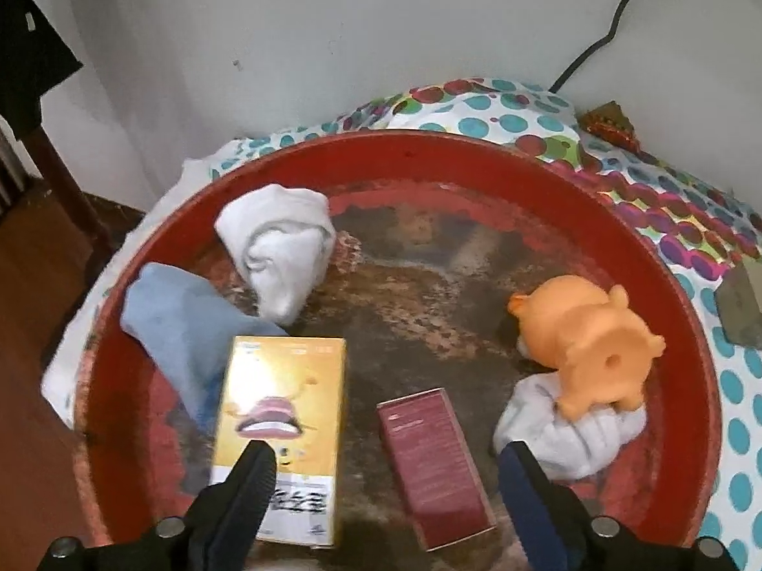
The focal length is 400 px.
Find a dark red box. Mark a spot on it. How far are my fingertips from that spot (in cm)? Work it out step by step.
Where the fingertips would meet: pixel (386, 448), depth ≈ 13.1 cm
Dark red box: pixel (434, 475), depth ≈ 14.5 cm
Forward = object depth − fingertip depth = 14.5 − 13.1 = 1.4 cm
Right of the fingertips ≈ 1.8 cm
Down from the fingertips ≈ 1.5 cm
Total distance = √(forward² + right² + down²) = √(1.4² + 1.8² + 1.5²) = 2.7 cm
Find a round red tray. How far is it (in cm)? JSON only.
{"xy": [693, 320], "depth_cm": 16.7}
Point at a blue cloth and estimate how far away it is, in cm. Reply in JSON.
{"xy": [176, 326], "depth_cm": 16.4}
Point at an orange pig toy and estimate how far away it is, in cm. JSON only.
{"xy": [589, 345], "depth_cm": 13.8}
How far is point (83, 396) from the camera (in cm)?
15.2
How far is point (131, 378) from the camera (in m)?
0.19
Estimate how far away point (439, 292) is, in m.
0.22
